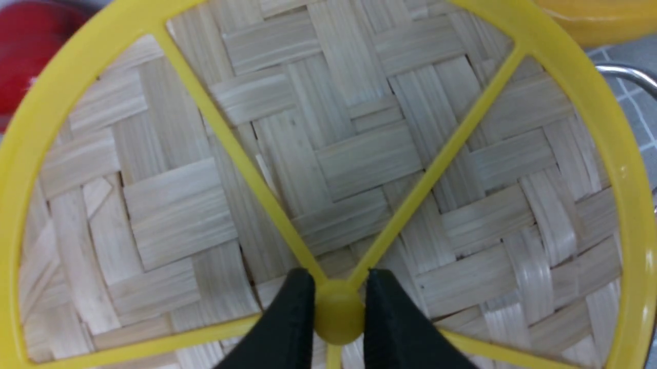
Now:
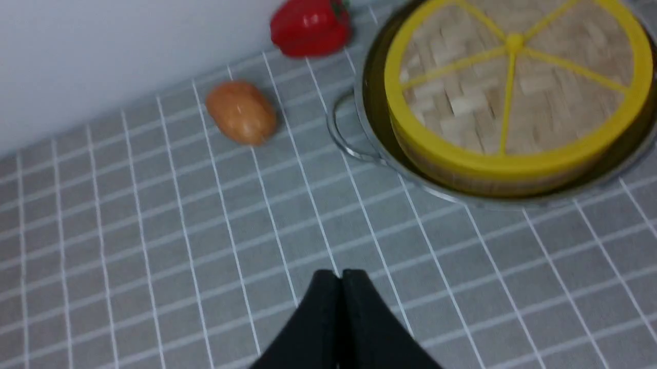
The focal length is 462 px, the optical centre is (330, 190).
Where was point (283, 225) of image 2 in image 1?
out of view
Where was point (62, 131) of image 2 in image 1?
out of view
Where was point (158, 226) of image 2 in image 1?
out of view
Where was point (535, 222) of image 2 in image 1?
out of view
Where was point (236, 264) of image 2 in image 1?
out of view
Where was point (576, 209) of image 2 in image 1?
out of view
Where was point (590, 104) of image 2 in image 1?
out of view
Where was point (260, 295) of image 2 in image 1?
out of view
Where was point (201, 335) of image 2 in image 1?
out of view
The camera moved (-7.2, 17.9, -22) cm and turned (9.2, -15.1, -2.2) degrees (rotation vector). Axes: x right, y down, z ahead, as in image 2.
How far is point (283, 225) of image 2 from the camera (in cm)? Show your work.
In image 1: out of view, so can't triangulate
Estimated depth: about 48.5 cm
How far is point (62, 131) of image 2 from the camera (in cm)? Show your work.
In image 1: out of view, so can't triangulate
Estimated depth: about 58.7 cm
